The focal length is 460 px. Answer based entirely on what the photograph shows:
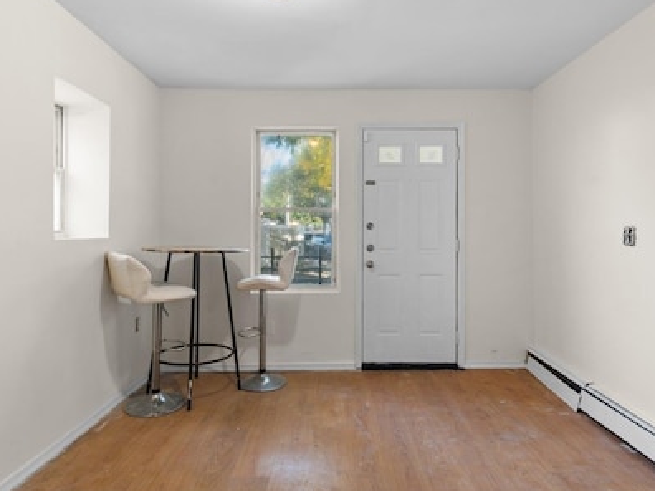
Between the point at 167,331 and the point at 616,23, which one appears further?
the point at 167,331

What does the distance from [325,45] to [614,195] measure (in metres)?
2.07

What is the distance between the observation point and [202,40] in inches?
115

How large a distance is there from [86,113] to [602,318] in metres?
3.64

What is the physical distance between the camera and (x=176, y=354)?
158 inches

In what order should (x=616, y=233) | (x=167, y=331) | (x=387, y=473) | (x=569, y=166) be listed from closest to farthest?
(x=387, y=473), (x=616, y=233), (x=569, y=166), (x=167, y=331)

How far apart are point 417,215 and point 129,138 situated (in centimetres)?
241

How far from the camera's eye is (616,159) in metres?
2.75

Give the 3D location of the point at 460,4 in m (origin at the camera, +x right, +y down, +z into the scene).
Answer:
(0.72, -1.31, 2.39)

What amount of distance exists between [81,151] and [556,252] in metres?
3.54

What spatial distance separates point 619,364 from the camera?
2.77 meters

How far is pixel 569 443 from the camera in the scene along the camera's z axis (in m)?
2.66

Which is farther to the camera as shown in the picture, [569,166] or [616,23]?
[569,166]

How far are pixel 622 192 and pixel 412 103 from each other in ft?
6.26

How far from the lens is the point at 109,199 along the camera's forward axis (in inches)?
122

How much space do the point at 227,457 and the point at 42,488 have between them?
33.6 inches

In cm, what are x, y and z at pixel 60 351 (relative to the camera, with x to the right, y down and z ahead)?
(-147, 58, 261)

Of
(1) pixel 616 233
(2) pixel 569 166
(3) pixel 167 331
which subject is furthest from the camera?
(3) pixel 167 331

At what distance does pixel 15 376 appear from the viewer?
7.40ft

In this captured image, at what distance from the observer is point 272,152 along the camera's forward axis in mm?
4144

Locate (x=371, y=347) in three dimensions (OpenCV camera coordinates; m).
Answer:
(0.40, 0.90, 4.09)

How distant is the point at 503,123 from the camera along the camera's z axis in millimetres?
3999
